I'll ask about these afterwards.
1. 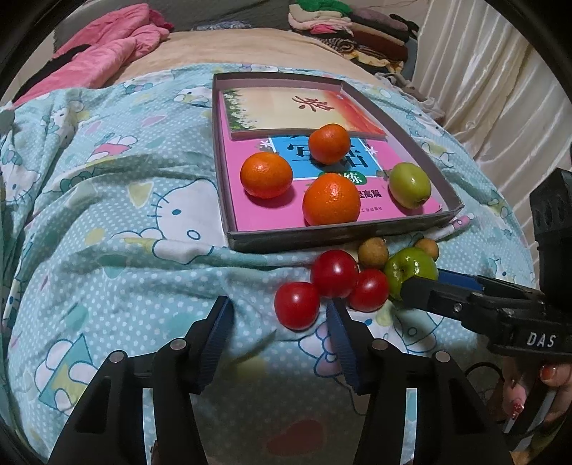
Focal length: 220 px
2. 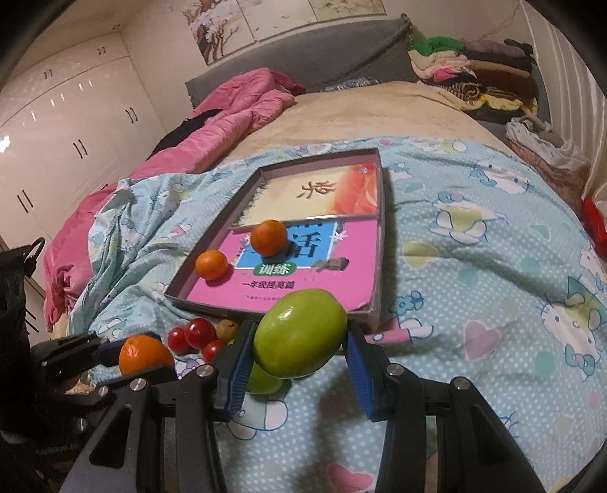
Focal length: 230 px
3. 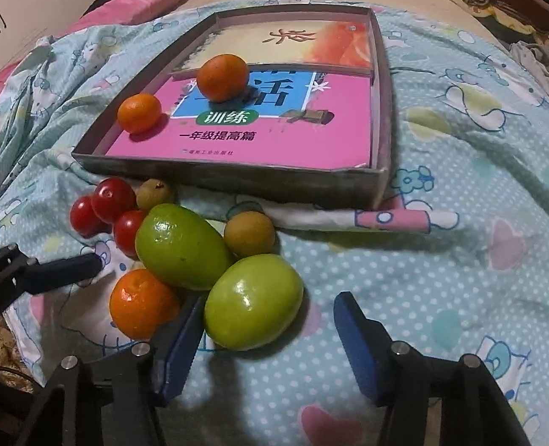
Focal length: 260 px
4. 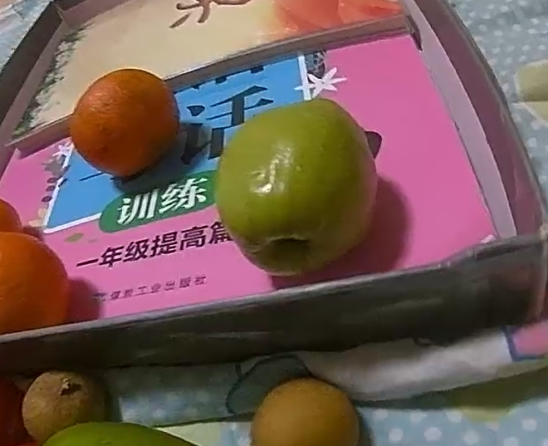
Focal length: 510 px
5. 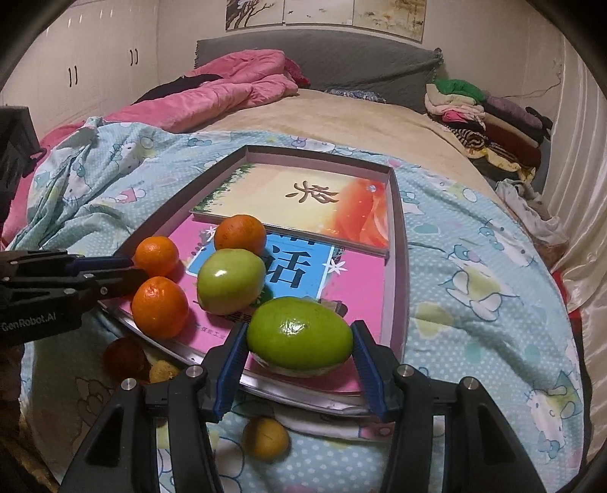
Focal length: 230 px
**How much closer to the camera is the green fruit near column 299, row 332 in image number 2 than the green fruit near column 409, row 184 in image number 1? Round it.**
7 cm

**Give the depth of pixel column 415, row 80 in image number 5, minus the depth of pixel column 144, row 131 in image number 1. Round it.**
101 cm

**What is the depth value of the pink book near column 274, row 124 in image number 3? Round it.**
17 cm

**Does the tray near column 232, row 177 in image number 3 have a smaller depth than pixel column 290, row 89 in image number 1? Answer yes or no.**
yes

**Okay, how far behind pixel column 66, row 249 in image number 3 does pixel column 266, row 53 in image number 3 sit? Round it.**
6 cm

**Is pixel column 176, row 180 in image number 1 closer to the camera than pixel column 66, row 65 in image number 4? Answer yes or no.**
yes

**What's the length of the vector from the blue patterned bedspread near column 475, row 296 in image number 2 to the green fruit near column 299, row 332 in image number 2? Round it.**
16 cm

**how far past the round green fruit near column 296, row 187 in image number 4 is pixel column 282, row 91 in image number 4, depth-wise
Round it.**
9 cm

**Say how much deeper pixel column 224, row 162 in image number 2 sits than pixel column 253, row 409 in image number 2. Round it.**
48 cm

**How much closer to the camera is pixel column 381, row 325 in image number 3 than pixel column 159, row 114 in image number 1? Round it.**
12 cm

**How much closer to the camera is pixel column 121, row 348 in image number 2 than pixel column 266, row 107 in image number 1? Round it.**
12 cm

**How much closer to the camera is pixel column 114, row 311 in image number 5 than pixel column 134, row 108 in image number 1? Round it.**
10 cm

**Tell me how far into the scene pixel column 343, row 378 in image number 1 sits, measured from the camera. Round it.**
11 cm

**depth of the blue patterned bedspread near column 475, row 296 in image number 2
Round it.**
16 cm

